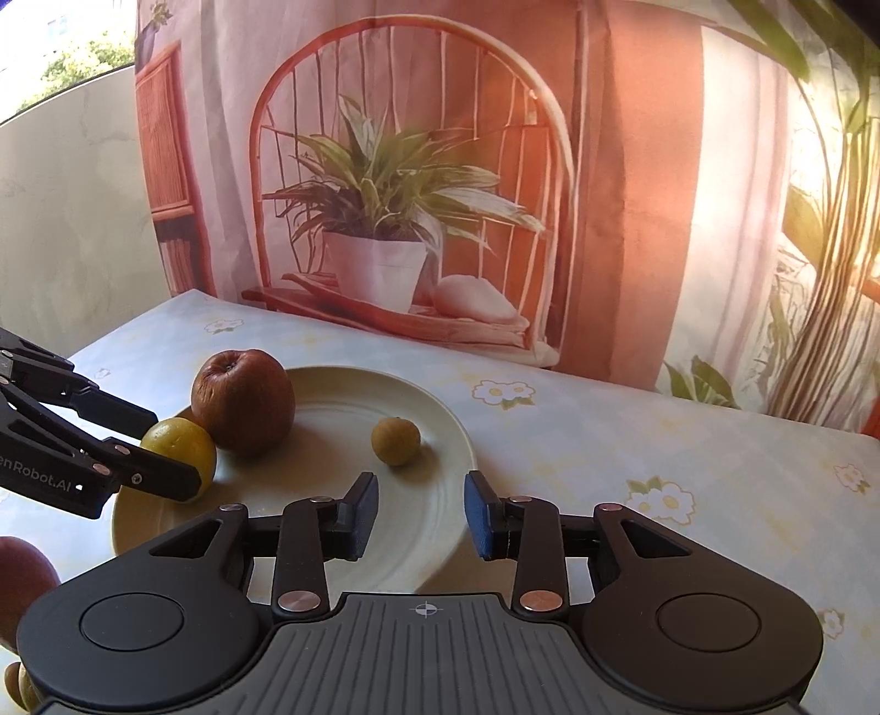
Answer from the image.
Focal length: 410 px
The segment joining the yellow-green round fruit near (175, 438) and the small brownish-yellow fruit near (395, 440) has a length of 11.6 cm.
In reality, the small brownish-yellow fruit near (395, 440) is 2.6 cm wide.
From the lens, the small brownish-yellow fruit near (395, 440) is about 21.1 cm away.
